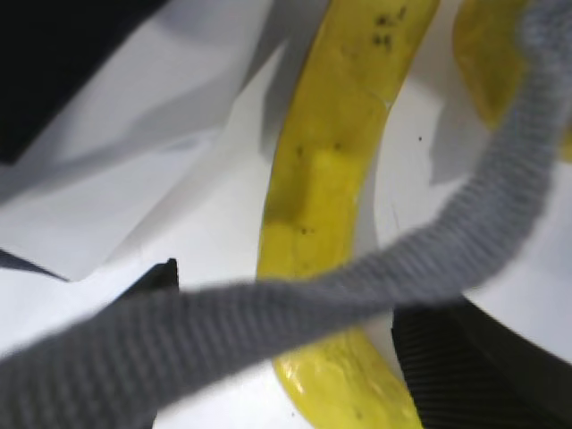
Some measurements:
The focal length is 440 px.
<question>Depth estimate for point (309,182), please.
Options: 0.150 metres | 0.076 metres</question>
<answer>0.150 metres</answer>
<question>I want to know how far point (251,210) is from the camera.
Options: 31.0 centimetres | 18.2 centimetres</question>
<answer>18.2 centimetres</answer>
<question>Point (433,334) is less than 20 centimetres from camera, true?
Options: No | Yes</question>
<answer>Yes</answer>
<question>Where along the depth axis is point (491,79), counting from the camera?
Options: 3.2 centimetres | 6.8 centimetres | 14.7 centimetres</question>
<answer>14.7 centimetres</answer>
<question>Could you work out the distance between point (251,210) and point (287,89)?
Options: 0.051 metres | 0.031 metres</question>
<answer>0.051 metres</answer>
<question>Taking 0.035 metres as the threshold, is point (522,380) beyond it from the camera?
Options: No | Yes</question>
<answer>Yes</answer>
